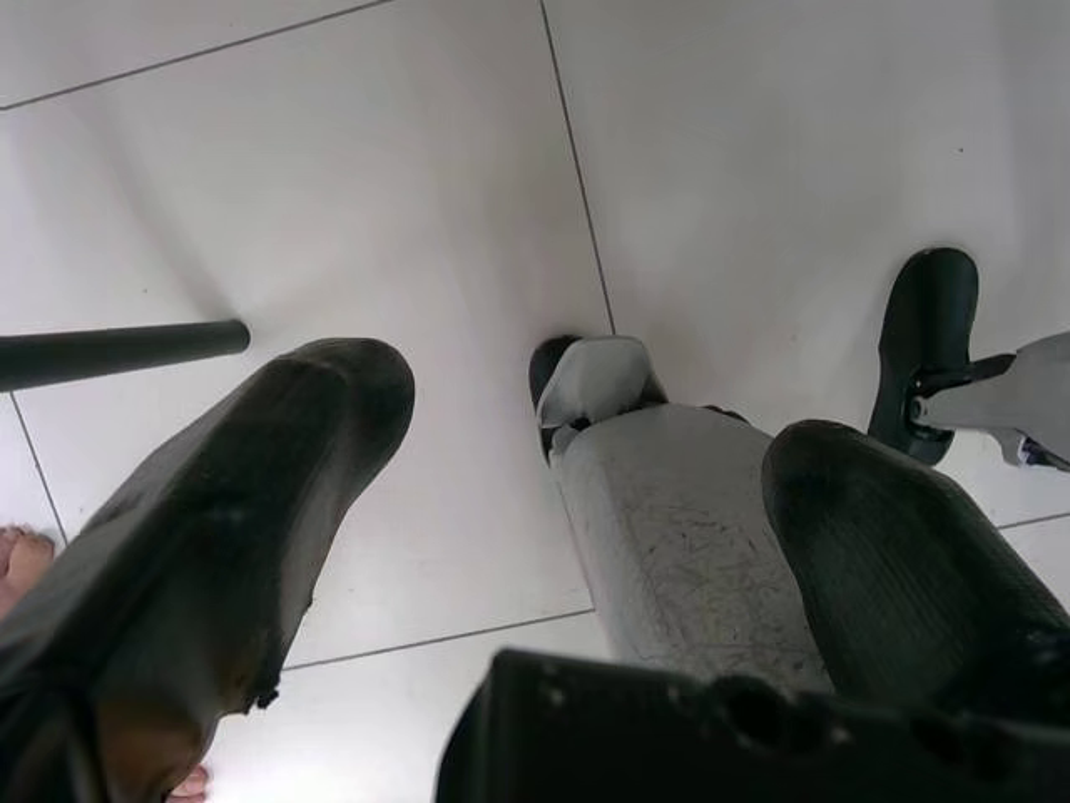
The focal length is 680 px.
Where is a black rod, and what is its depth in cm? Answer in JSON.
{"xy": [117, 353], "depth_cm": 44.0}
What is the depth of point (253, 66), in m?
0.557
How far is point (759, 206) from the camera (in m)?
0.563
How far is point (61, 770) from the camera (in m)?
0.057
